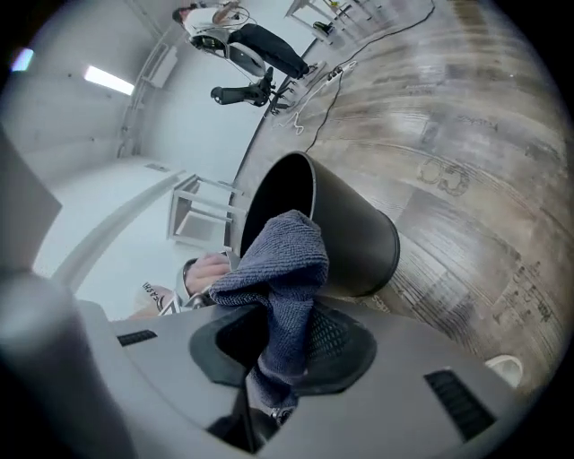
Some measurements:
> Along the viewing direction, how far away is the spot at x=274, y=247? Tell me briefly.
In this image, the depth of the spot at x=274, y=247 is roughly 7.9 centimetres.
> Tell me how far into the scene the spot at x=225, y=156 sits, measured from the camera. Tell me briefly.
The estimated depth of the spot at x=225, y=156 from the camera is 305.2 centimetres.
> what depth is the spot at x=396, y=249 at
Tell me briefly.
The distance from the camera to the spot at x=396, y=249 is 22.4 centimetres.
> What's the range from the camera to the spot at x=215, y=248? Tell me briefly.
The spot at x=215, y=248 is at a depth of 155.2 centimetres.
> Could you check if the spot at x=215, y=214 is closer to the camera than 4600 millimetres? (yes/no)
Yes
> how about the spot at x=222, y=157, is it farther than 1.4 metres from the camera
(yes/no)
Yes
